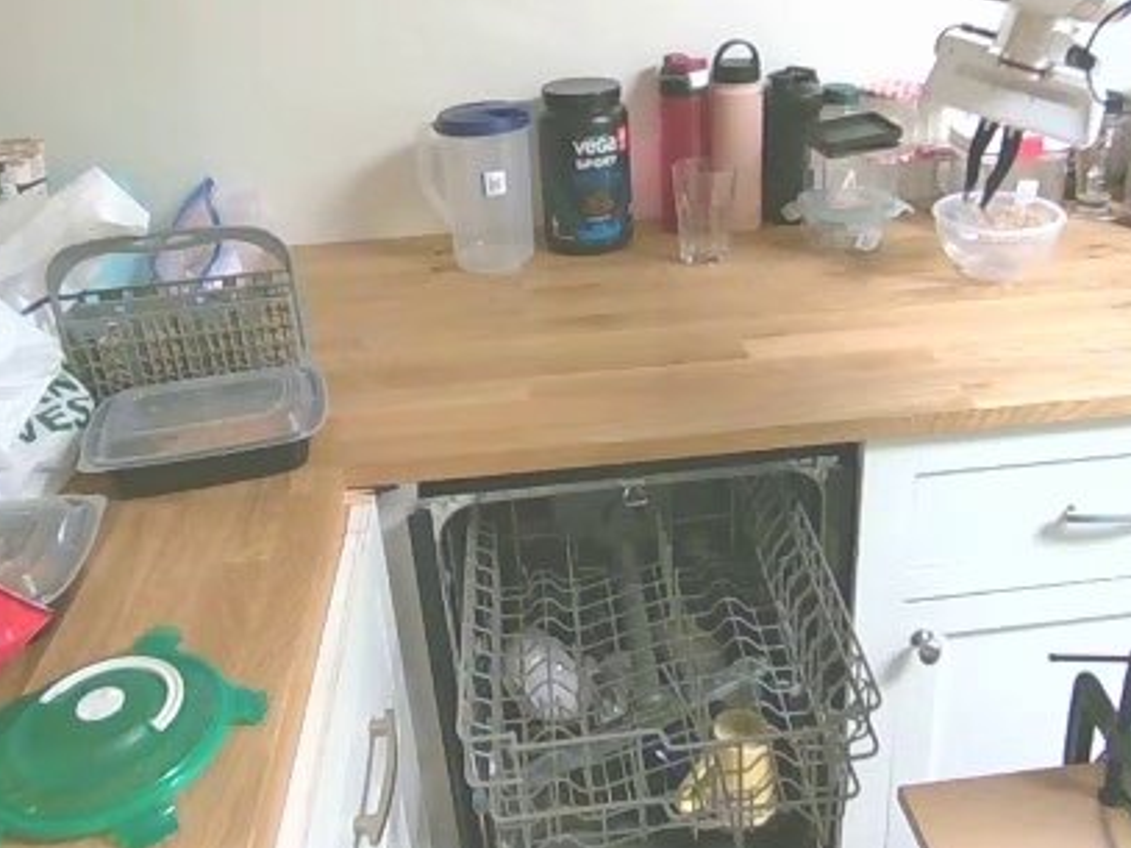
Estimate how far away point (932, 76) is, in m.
1.294
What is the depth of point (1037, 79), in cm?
123.5
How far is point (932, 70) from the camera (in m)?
1.294
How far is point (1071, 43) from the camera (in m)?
1.198
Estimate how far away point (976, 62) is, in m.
1.266
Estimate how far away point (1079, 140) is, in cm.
122.2
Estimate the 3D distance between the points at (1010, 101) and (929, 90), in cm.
9.2
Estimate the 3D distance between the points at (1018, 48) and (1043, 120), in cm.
8.8
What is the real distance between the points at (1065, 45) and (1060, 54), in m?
0.010
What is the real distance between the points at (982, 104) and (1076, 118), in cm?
10.3
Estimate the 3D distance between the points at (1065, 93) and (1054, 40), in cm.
6.3
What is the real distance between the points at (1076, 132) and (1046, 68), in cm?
8.0
